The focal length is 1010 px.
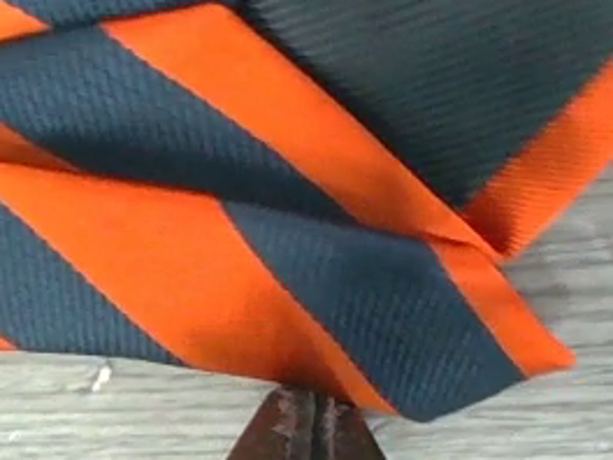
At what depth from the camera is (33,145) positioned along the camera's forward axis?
0.127m

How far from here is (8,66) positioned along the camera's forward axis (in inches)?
4.86

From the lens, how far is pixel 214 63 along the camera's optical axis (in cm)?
12.1

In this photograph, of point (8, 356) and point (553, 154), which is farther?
point (8, 356)

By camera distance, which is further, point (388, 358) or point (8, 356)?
point (8, 356)

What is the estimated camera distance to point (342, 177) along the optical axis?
12.4cm

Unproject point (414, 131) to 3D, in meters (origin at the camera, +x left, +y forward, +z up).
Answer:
(-0.013, 0.123, 0.012)

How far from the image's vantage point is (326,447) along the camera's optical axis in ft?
0.389

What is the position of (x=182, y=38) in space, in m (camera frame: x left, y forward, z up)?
(0.014, 0.120, 0.022)

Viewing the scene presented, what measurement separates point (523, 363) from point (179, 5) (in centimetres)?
6.2

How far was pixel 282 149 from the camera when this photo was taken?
12.3 cm

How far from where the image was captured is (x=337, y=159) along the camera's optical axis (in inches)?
4.84

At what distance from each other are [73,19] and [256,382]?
0.057 meters

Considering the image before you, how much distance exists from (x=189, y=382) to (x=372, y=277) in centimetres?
3.9

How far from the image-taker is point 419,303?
0.126 m

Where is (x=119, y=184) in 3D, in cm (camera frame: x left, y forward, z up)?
(2.3, 12.5, 0.5)

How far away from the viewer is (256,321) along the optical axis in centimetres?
12.8

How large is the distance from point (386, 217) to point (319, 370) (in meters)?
0.022

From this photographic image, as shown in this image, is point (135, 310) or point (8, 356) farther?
point (8, 356)

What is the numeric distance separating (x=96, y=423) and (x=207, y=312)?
0.038 metres

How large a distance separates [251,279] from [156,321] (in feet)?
0.046
